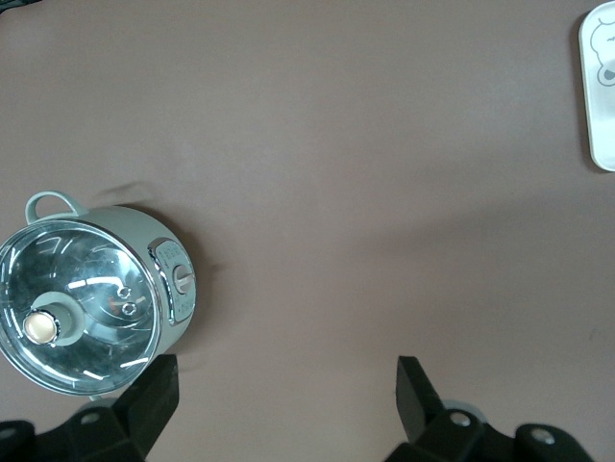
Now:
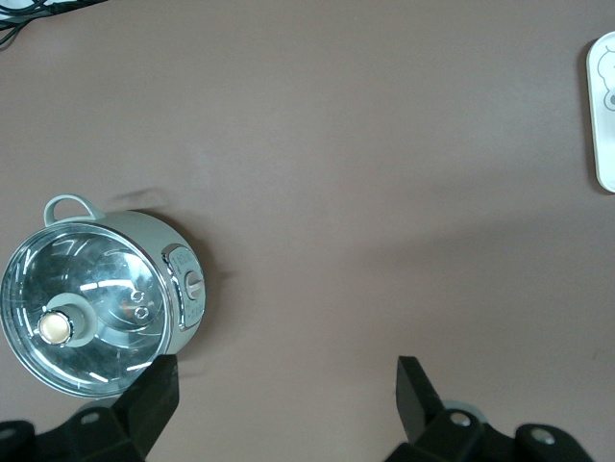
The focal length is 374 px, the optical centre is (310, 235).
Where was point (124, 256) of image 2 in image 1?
[111, 252]
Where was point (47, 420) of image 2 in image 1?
[44, 419]
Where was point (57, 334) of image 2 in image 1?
[43, 333]
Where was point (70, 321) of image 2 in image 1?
[56, 320]
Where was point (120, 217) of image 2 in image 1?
[105, 212]
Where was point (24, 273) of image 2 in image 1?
[9, 273]
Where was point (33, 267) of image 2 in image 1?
[18, 266]
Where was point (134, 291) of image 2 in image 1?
[120, 287]
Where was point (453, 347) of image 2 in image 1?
[448, 333]
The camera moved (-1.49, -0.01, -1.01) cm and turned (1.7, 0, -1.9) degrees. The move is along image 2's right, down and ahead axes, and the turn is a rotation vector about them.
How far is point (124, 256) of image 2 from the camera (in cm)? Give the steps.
Match in image 1: (111, 252)
Lens distortion: small
Without the rotation = (111, 252) rotated by (-1.7, 0, 1.9) degrees = (110, 257)
Parallax in x = 110 - 124 = -14 px
Pixels from centre = 110 - 310 = -200 px
Depth = (focal length × move right - pixels from centre × move ahead) / parallax = (374 × (-1.49) - (-200) × (-1.01)) / (-14) = (-557.26 - 202) / (-14) = -759.26 / (-14) = 54.2 cm
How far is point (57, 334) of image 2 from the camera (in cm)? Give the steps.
Match in image 1: (43, 333)
Lens distortion: small
Without the rotation = (43, 333) rotated by (-1.7, 0, 1.9) degrees = (38, 336)
Parallax in x = 38 - 57 = -19 px
Pixels from centre = 38 - 310 = -272 px
Depth = (focal length × move right - pixels from centre × move ahead) / parallax = (374 × (-1.49) - (-272) × (-1.01)) / (-19) = (-557.26 - 274.72) / (-19) = -831.98 / (-19) = 43.8 cm
